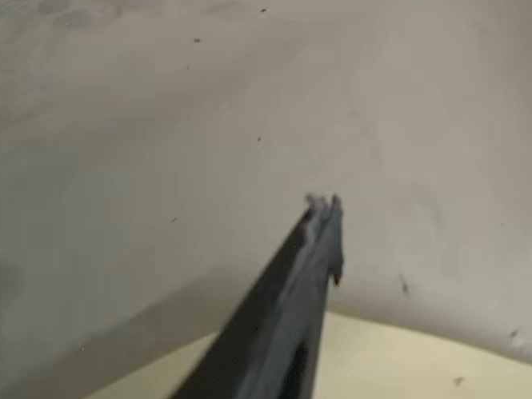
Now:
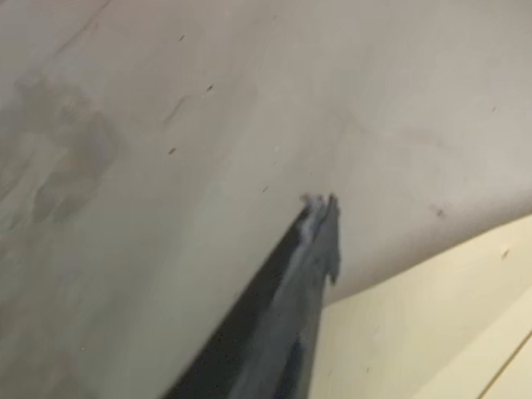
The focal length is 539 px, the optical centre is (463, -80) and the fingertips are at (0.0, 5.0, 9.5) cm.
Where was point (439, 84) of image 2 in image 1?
[463, 160]
